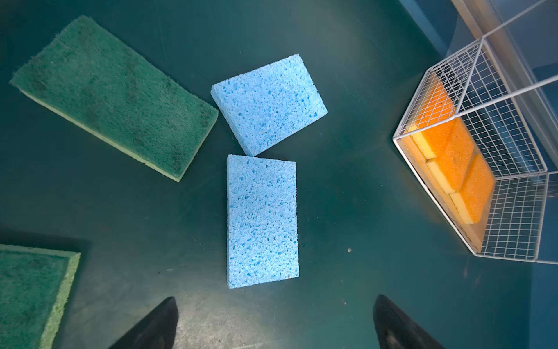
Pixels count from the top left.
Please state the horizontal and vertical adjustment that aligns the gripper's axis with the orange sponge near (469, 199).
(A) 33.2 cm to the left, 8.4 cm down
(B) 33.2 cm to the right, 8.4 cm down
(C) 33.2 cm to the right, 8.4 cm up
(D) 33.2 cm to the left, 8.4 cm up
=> (B)
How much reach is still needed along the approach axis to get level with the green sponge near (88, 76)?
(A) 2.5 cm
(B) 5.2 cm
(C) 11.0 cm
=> (C)
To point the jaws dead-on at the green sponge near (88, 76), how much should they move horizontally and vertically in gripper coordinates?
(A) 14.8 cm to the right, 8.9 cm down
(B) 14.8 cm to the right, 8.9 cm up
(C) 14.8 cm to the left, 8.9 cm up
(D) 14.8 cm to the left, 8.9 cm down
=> (C)
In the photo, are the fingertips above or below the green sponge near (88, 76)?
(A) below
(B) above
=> (A)
